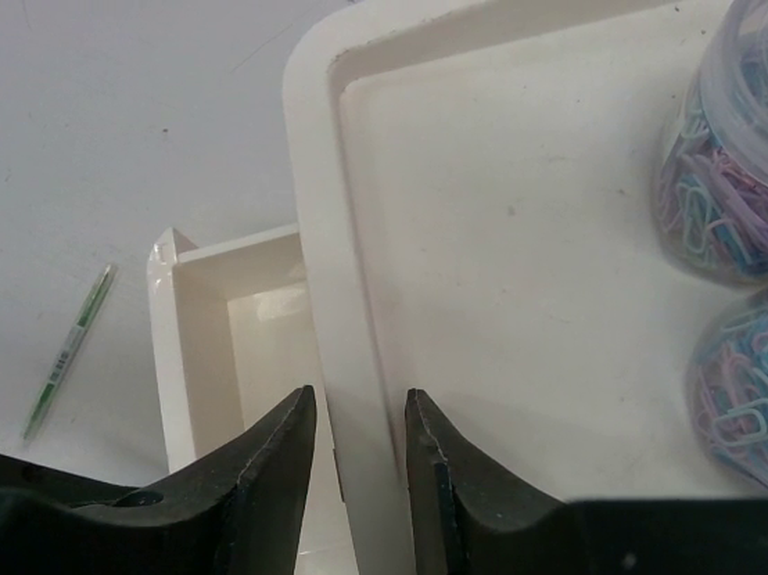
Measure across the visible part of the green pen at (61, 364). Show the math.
Real size ≈ 15.0 cm
Edge pixels: (23, 442), (111, 266)
Apparent size = √((111 - 23)² + (442 - 266)²) = 197 px
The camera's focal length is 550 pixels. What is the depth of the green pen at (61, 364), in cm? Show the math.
Depth = focal length × real size / apparent size = 550 × 15.0 / 197 = 41.9 cm
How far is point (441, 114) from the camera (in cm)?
16.6
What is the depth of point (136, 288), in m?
0.424
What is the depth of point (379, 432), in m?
0.142
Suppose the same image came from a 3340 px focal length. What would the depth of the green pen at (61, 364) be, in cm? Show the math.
Depth = focal length × real size / apparent size = 3340 × 15.0 / 197 = 254.3 cm
